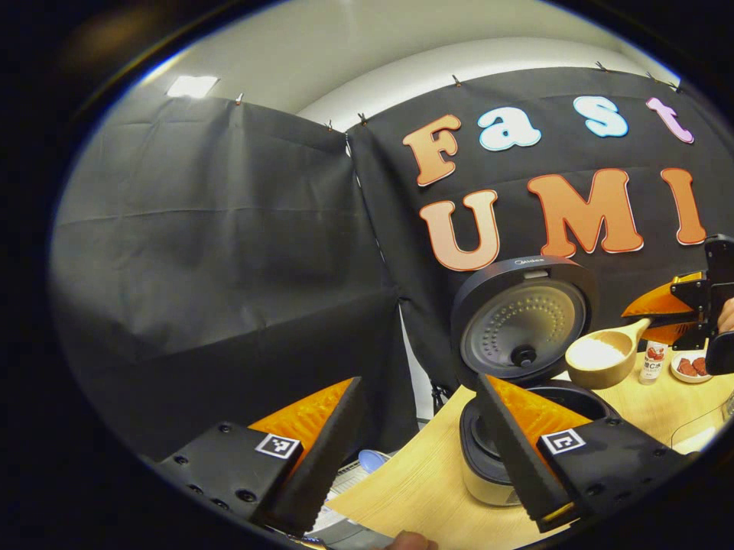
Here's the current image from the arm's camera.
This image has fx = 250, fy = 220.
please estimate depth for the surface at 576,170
That's 48.2 cm.

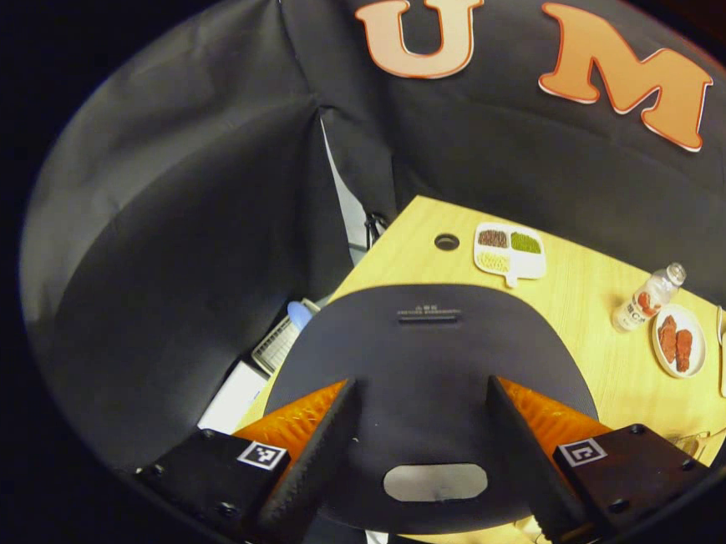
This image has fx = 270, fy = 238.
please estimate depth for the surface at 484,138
That's 48.2 cm.

